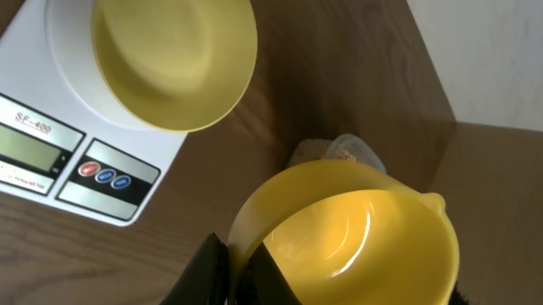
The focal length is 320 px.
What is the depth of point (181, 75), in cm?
25.5
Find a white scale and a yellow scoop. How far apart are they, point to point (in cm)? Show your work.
White scale: pixel (41, 139), depth: about 22.0 cm
Yellow scoop: pixel (358, 236), depth: about 10.9 cm
Difference across the image: about 18.2 cm
Depth difference = 22.0 - 10.9 = 11.1 cm
Distance = sqrt(difference across the image^2 + depth difference^2) = sqrt(18.2^2 + 11.1^2) = 21.3 cm
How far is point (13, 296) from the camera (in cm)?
24.8
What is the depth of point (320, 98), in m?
0.441
